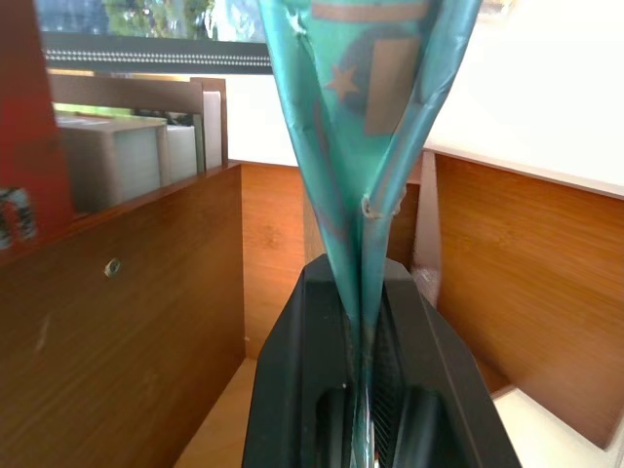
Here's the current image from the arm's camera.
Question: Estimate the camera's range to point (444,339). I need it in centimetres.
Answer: 6.6 centimeters

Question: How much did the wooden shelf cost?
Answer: I can't tell its price from the photo.

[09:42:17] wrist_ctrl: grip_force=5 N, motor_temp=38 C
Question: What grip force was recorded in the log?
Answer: The log recorded a grip force of 5 N.

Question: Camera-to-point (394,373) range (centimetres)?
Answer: 6.1 centimeters

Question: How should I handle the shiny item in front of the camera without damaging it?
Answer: Grip it gently and avoid pulling hard, since the thin, crinkled material could tear.

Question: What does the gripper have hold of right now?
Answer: A teal plastic wrapper or bag

